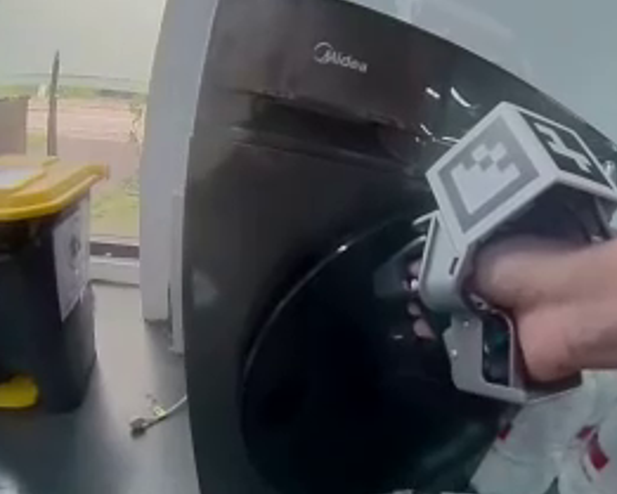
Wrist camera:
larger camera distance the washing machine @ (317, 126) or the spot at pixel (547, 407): The spot at pixel (547, 407)
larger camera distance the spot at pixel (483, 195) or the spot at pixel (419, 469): The spot at pixel (419, 469)
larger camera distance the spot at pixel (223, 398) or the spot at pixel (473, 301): The spot at pixel (223, 398)
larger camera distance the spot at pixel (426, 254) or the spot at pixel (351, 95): The spot at pixel (351, 95)
